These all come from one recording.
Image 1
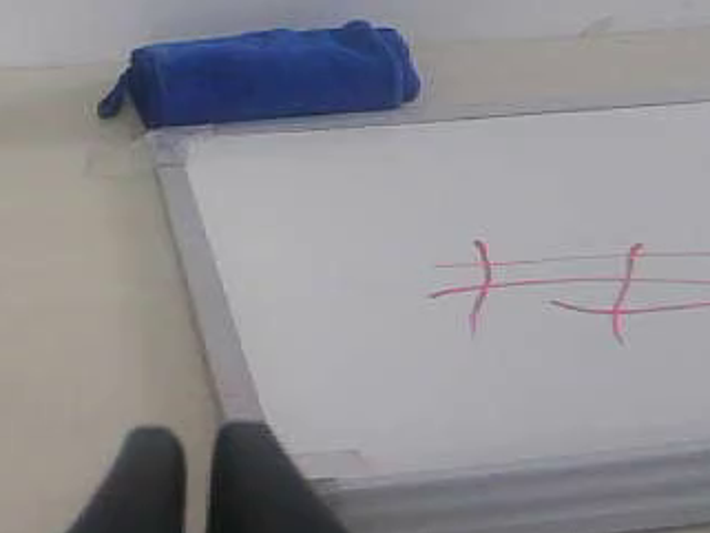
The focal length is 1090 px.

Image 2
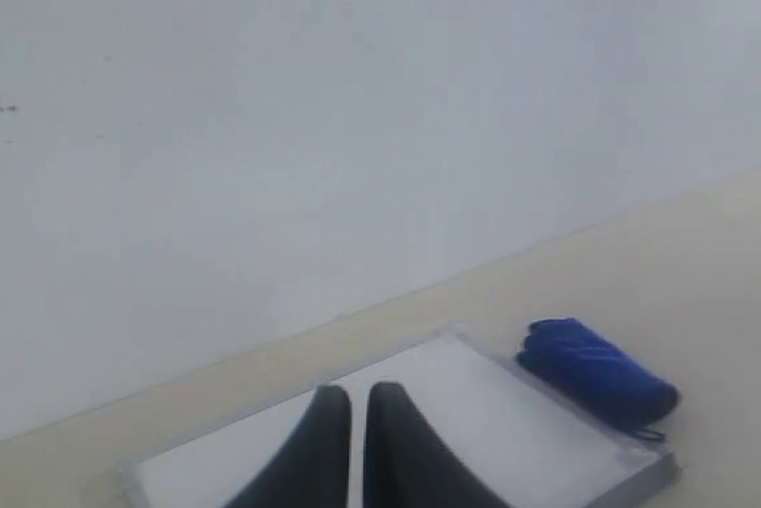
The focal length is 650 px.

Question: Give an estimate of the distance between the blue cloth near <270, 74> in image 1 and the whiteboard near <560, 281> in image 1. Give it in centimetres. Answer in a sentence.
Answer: The distance is about 20.1 cm.

